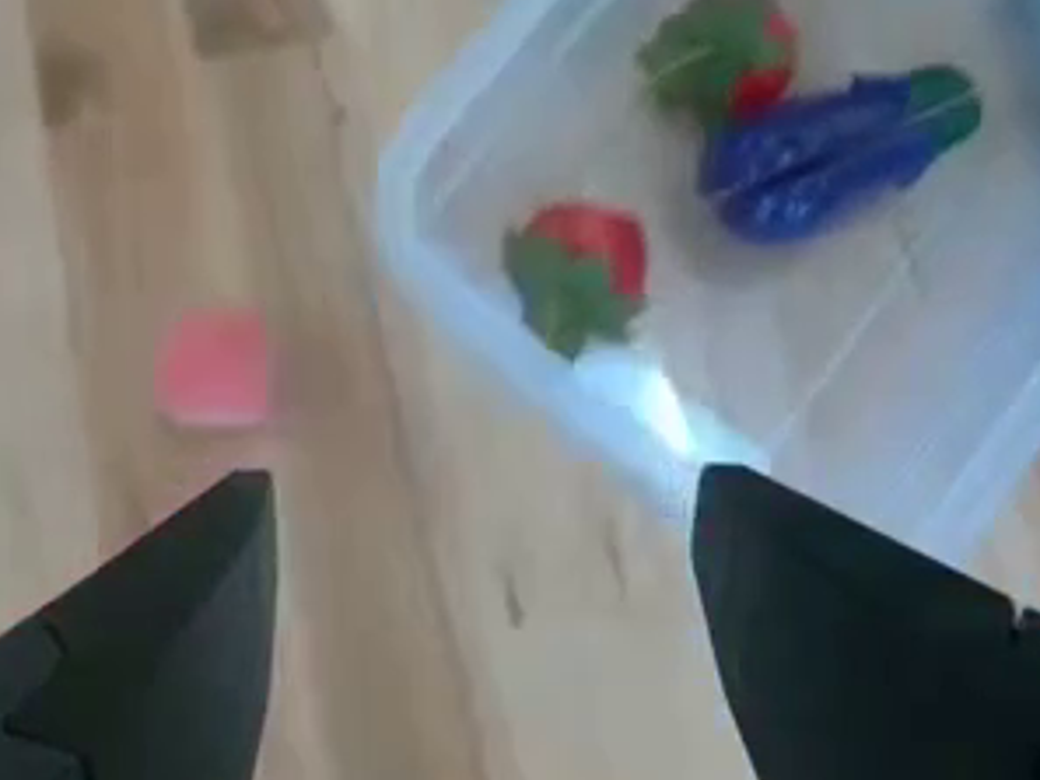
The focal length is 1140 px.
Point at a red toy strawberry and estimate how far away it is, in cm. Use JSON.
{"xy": [576, 257], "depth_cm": 27.4}
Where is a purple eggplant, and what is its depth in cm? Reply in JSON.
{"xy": [793, 169], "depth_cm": 27.0}
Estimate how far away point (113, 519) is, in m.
0.277
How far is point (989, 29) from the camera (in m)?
0.309
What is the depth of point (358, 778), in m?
0.260
